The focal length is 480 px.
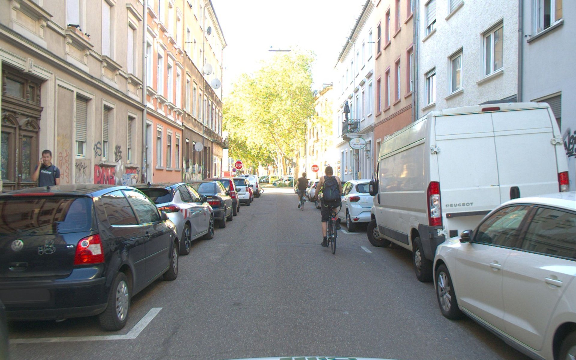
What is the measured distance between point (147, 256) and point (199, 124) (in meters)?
31.1

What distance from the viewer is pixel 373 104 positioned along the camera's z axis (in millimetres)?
30442

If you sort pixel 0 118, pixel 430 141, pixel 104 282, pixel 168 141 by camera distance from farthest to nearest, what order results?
pixel 168 141 > pixel 0 118 > pixel 430 141 > pixel 104 282

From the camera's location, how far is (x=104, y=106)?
16.3m

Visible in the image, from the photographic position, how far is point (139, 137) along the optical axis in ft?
67.1

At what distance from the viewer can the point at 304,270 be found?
8189 mm

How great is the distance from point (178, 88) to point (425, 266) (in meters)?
24.3

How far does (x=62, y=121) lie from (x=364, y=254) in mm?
8883

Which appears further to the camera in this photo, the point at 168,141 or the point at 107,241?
the point at 168,141

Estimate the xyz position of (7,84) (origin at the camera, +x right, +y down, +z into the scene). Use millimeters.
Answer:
(-6399, -1979, 10861)

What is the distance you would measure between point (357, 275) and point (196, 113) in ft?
94.0

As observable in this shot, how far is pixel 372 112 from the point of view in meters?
30.8

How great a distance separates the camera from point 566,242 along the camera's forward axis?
3.58 m

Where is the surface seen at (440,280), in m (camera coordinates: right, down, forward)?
(1.85, 1.23, 6.08)

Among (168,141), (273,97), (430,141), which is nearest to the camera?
(430,141)

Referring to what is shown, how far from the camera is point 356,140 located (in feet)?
105

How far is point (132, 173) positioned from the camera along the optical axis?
64.1 feet

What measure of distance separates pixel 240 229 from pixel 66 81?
247 inches

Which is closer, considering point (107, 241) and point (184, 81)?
point (107, 241)

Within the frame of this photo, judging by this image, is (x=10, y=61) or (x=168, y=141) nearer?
(x=10, y=61)

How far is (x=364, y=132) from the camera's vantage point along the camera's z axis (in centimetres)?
3359

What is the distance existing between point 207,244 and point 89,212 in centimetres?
671

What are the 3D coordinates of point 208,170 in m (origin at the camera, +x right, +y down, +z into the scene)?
(-7.08, -0.55, 40.77)
